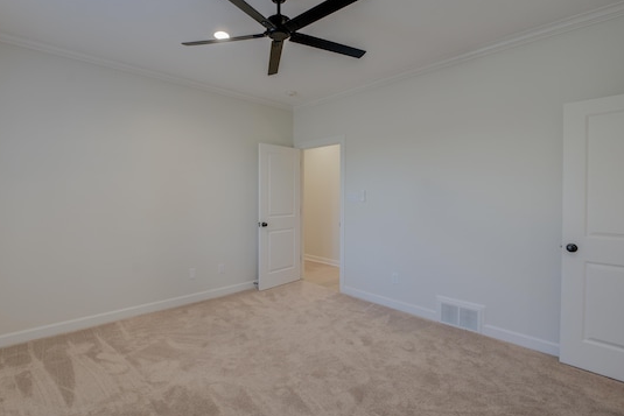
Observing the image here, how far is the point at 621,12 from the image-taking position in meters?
2.37

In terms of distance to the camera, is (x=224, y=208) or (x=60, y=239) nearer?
(x=60, y=239)

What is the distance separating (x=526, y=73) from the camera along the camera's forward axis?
278 centimetres

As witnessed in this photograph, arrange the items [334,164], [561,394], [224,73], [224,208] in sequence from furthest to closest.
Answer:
[334,164] → [224,208] → [224,73] → [561,394]

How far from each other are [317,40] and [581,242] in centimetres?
246

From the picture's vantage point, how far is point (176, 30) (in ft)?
8.14

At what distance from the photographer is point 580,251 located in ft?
8.25

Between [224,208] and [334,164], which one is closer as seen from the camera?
[224,208]

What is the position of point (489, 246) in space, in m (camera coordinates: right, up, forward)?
(1.63, -0.35, 3.04)

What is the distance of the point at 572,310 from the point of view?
256 centimetres

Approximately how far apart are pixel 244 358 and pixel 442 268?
7.01ft

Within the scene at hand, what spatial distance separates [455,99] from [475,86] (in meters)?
0.20

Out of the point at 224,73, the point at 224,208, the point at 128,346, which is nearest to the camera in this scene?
the point at 128,346

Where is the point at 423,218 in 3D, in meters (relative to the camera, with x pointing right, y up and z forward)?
(1.19, -0.10, 3.45)

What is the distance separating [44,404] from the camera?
192 centimetres

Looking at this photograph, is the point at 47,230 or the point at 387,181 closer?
the point at 47,230

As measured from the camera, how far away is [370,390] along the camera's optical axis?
220 cm

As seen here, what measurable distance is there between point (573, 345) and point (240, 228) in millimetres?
3498

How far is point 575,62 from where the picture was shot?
258 cm

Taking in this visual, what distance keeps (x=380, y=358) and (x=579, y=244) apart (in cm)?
174

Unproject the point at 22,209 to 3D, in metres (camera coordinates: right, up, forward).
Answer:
(-2.60, -0.01, 2.61)

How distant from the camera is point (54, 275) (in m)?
2.80

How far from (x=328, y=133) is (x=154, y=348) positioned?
10.7ft
